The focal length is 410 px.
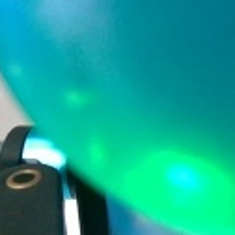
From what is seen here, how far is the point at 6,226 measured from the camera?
68 mm

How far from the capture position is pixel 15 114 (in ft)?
4.12

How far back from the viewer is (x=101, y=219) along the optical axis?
9.5cm

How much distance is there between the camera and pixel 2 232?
67 millimetres
